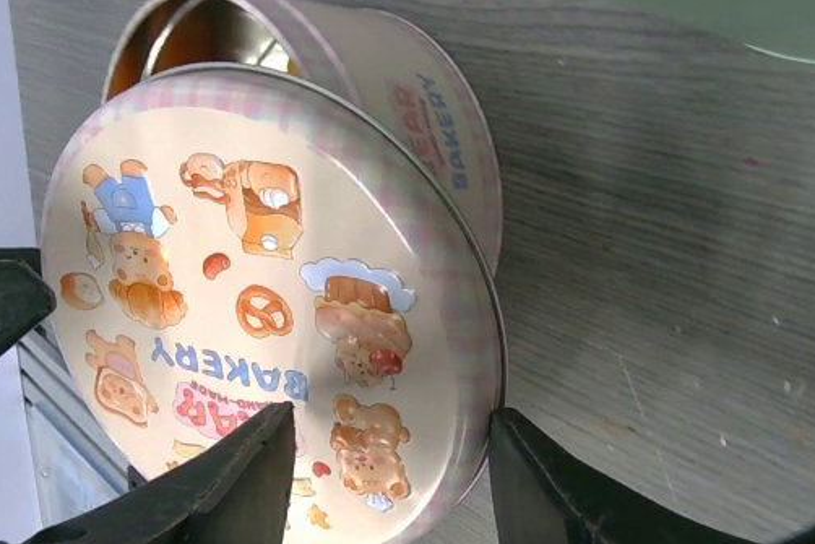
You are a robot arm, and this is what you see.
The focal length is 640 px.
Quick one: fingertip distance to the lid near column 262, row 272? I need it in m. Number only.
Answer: 0.045
